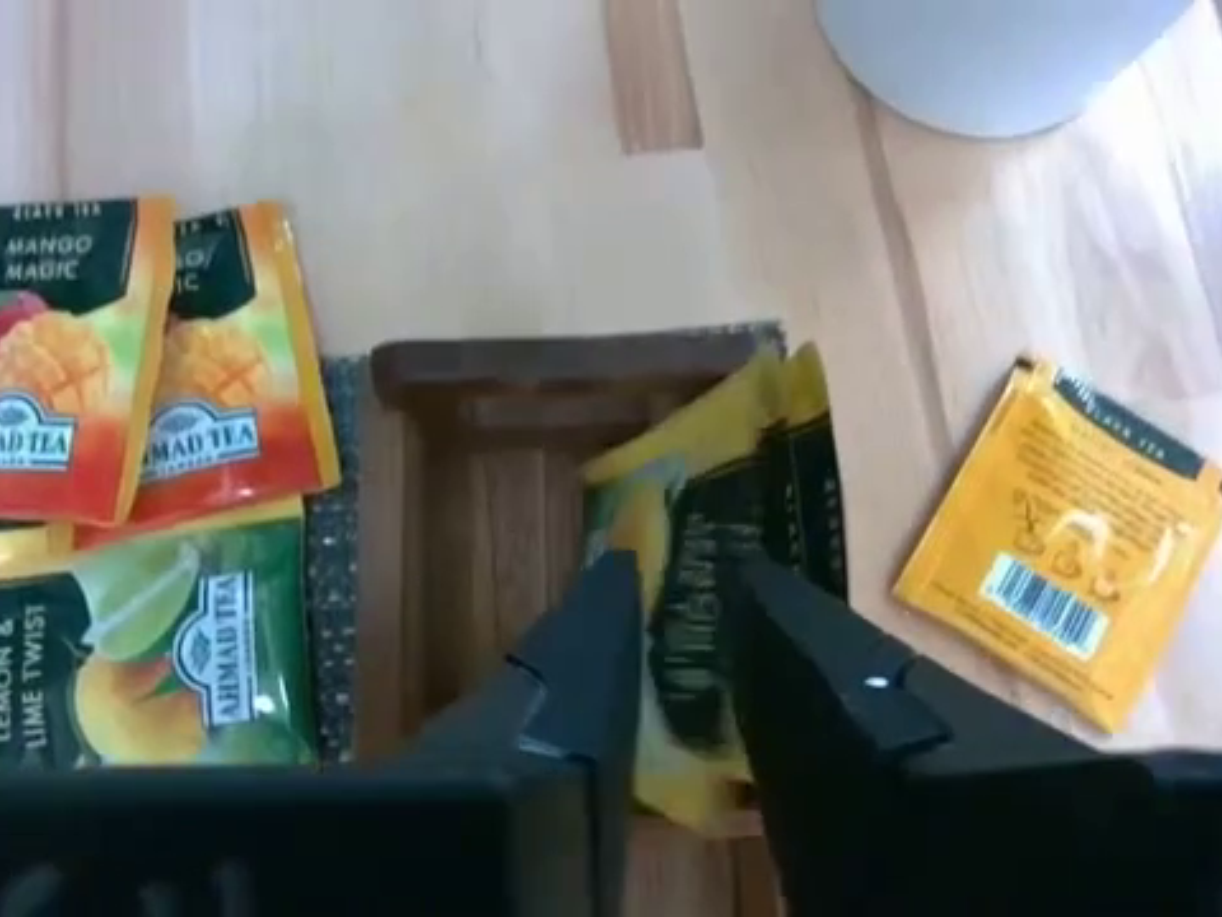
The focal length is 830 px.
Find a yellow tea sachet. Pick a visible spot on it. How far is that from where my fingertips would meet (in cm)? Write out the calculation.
Where the fingertips would meet: at (700, 596), depth ~ 10.9 cm
Yellow tea sachet: at (1057, 561), depth ~ 20.1 cm
Ahead = object depth - fingertip depth = 20.1 - 10.9 = 9.2 cm
Right of the fingertips ~ 9.6 cm
Down from the fingertips ~ 0.8 cm
Distance = sqrt(ahead**2 + right**2 + down**2) = sqrt(9.2**2 + 9.6**2 + 0.8**2) = 13.3 cm
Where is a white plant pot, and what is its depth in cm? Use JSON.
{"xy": [989, 67], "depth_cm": 20.2}
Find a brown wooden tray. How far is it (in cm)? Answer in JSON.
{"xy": [484, 411], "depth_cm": 19.5}
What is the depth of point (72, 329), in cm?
18.8
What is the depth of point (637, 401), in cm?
19.5
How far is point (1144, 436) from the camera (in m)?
0.213
